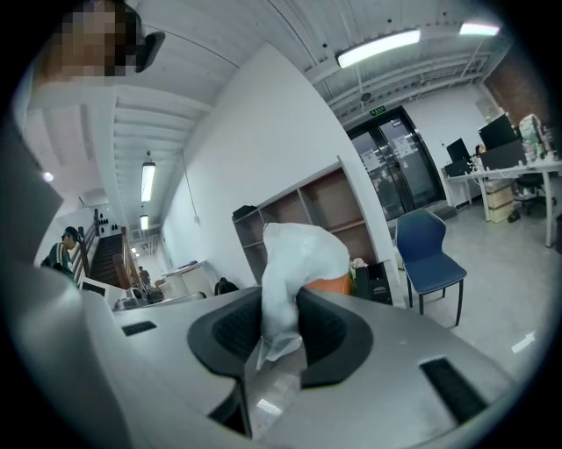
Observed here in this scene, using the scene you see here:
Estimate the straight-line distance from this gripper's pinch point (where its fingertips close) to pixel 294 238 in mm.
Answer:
41

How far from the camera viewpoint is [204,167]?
55.69 inches

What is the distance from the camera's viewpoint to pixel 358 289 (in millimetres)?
416

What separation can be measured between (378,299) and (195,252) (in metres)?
2.467

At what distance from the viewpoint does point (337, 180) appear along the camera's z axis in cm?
69.8

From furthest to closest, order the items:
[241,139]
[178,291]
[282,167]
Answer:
[178,291], [241,139], [282,167]

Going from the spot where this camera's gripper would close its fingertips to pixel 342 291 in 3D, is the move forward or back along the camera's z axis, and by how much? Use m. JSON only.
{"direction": "forward", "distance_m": 0.337}

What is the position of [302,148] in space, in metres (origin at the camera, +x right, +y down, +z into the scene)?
(0.130, -0.449, 0.764)

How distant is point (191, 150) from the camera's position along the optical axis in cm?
158.2

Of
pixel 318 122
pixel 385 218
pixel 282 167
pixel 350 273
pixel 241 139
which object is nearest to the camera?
pixel 350 273

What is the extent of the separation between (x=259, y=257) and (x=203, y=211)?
1044mm

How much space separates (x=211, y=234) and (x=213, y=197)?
0.481 metres

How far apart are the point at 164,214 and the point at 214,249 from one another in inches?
117.18

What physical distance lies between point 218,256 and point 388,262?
169.8cm

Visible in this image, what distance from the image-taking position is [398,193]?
2421 mm

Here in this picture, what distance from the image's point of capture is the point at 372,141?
8.197 feet

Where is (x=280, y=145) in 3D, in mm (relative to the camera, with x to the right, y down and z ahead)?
(-9, -517, 838)

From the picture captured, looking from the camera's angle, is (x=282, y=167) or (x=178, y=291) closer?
(x=282, y=167)

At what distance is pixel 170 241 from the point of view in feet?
10.043

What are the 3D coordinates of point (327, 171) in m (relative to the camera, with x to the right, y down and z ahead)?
(0.222, -0.238, 0.607)

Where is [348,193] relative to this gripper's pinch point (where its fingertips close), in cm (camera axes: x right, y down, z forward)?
(37.5, -20.0, 57.2)

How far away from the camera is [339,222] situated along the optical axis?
0.731 m

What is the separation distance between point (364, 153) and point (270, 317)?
367.8cm

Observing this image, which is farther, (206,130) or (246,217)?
(206,130)

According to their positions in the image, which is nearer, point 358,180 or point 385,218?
point 358,180

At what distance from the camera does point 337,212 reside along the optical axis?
0.728 meters

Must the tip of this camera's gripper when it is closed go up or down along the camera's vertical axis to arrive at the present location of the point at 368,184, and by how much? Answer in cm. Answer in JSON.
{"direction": "up", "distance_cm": 24.0}
